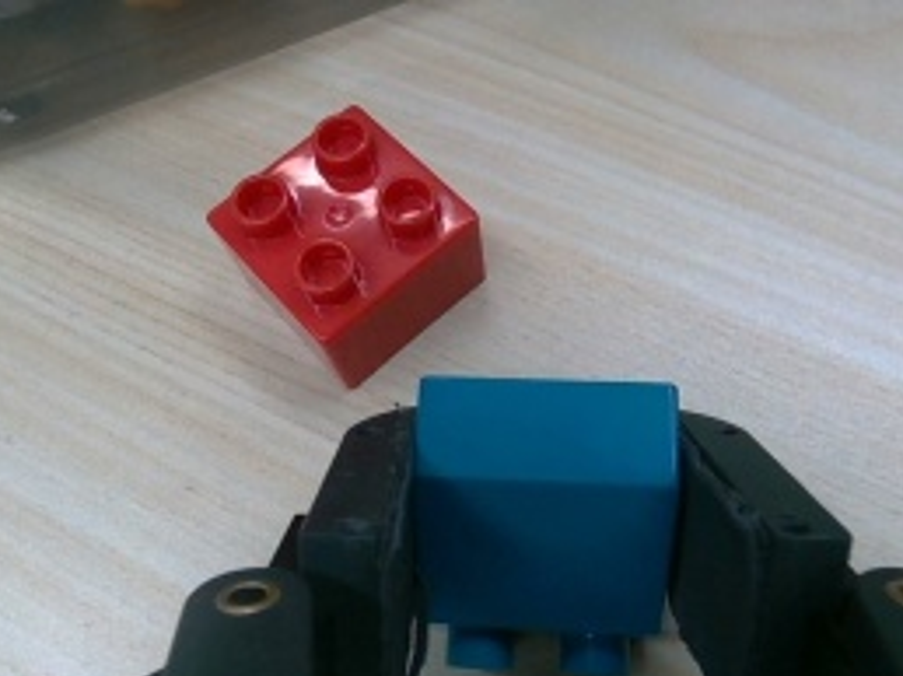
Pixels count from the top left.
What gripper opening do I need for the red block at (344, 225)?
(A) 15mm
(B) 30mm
B
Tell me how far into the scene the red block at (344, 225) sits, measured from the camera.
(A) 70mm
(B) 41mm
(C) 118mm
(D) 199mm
C
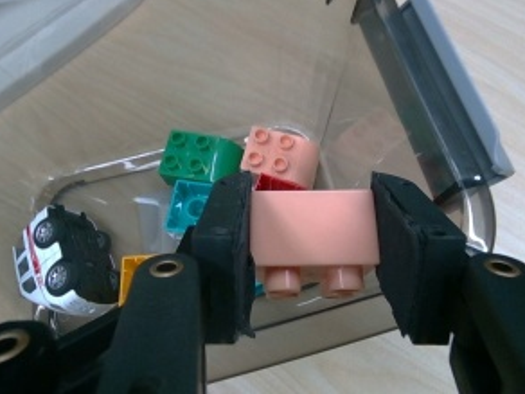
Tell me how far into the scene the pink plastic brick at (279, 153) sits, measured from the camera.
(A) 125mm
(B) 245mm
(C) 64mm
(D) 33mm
B
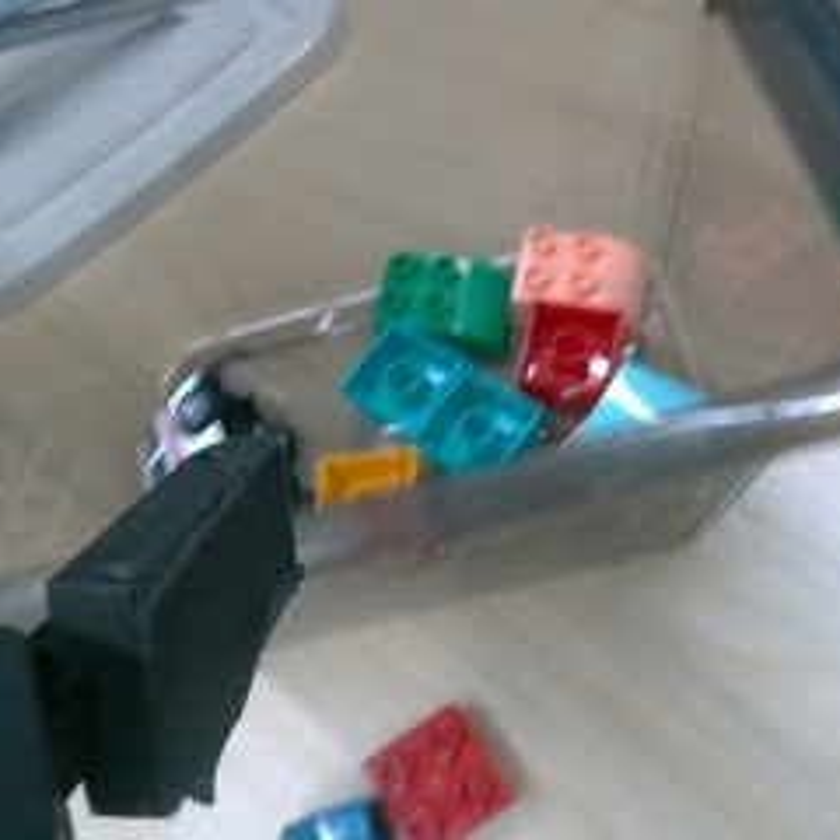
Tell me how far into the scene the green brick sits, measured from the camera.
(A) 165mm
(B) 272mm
B
